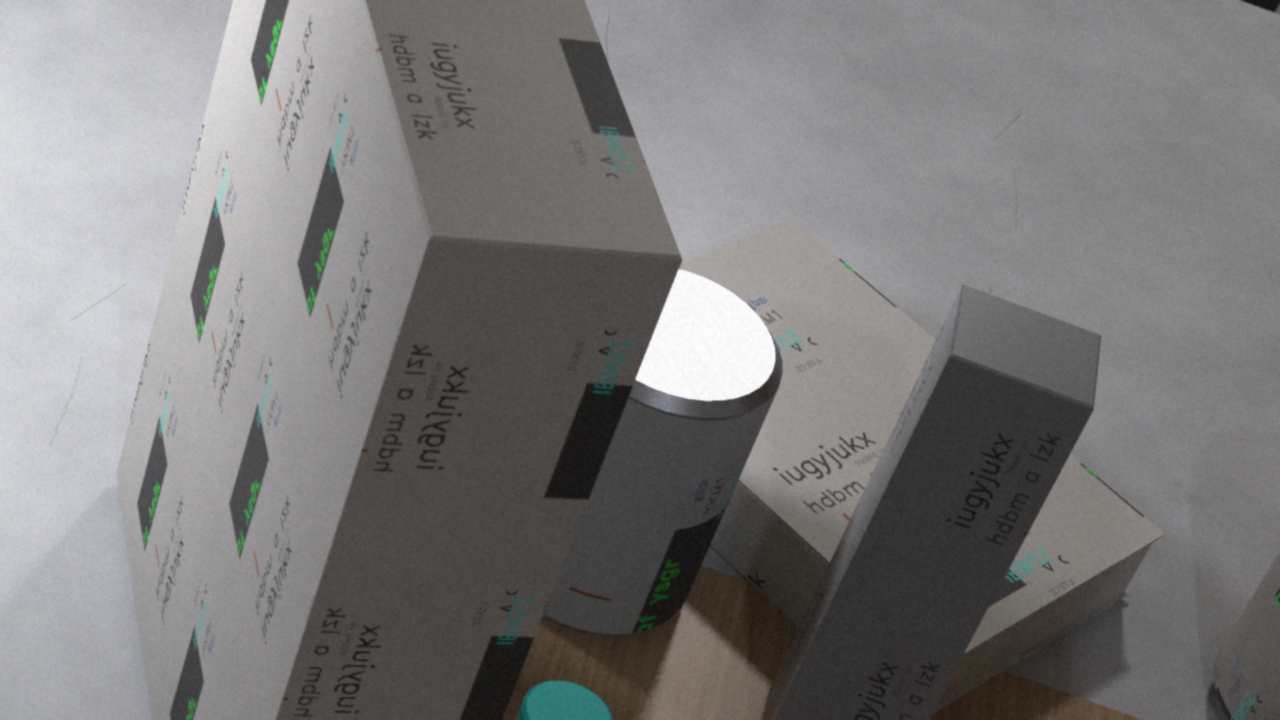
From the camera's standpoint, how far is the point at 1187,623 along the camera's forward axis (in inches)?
42.06

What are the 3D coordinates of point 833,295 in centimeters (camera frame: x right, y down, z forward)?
(7.5, -2.5, 109.9)

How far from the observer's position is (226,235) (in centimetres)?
82.6

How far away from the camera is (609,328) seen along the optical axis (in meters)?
0.673

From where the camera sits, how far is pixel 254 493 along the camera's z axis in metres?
0.777

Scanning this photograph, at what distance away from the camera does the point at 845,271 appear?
1.114 meters

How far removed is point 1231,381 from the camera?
3.931ft

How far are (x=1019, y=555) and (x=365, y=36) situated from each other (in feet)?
1.321

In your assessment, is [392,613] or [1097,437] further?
[1097,437]

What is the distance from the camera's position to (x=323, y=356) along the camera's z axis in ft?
2.357

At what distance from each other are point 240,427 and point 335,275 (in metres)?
0.099

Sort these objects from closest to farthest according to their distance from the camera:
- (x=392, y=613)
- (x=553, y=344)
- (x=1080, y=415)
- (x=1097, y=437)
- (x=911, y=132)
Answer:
(x=553, y=344) → (x=392, y=613) → (x=1080, y=415) → (x=1097, y=437) → (x=911, y=132)

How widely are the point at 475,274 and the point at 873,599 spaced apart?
0.278 m

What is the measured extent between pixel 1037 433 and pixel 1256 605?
0.702 feet

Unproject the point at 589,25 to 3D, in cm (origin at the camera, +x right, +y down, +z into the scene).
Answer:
(-1.3, -8.6, 72.7)

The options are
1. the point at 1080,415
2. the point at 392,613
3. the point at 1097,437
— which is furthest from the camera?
the point at 1097,437

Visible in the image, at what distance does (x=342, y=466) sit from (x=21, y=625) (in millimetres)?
242

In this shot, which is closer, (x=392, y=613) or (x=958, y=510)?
(x=392, y=613)

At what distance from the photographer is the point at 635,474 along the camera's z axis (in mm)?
914

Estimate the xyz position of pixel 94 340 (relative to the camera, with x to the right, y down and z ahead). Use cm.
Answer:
(-19.4, -0.7, 100.7)

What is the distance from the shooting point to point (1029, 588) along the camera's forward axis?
39.42 inches

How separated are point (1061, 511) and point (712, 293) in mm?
179
